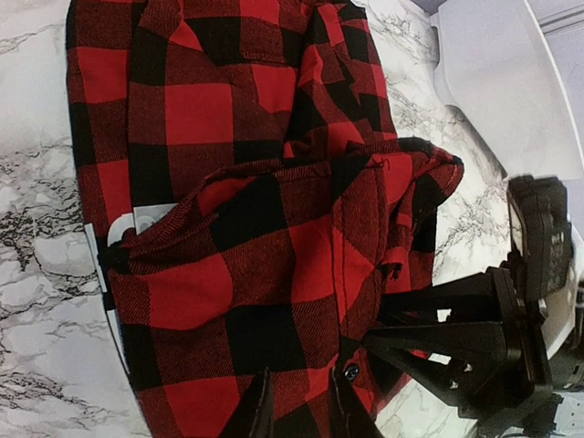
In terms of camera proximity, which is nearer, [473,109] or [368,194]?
[368,194]

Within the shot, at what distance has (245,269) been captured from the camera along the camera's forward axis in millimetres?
143

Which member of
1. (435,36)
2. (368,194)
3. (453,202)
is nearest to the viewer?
(368,194)

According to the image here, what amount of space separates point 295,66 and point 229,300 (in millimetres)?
181

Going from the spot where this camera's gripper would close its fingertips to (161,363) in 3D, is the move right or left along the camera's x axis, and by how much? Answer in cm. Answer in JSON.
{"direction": "left", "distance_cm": 7.0}

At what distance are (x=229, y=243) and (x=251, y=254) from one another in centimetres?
1.1

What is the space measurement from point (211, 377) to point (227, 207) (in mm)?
88

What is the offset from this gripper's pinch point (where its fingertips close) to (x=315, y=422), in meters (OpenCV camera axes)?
(0.010, 0.069, 0.071)

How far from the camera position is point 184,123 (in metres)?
0.160

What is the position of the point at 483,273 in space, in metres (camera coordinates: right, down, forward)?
(0.118, 0.031, 0.171)

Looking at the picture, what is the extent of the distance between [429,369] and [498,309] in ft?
0.180

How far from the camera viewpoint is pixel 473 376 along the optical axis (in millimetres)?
138

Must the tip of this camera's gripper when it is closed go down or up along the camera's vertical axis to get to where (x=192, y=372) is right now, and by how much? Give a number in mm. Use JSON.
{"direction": "down", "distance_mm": 23}

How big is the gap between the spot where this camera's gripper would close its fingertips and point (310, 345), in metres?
0.056

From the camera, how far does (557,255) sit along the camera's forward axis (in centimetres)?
9.9

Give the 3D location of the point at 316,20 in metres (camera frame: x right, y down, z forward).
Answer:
(0.016, -0.177, 0.226)

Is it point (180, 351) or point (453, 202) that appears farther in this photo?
point (453, 202)

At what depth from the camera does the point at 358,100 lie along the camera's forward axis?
0.254 metres

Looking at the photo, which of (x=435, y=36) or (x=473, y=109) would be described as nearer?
(x=473, y=109)

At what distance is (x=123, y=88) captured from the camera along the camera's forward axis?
143mm

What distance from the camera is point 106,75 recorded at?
137 millimetres

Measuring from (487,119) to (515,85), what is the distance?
0.083 metres

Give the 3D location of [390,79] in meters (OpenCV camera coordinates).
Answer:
(0.102, -0.161, 0.306)

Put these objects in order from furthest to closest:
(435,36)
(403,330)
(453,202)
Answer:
(435,36)
(453,202)
(403,330)

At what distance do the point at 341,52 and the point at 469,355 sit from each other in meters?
0.261

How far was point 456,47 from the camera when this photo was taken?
1.117 ft

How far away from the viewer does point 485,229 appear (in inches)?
16.42
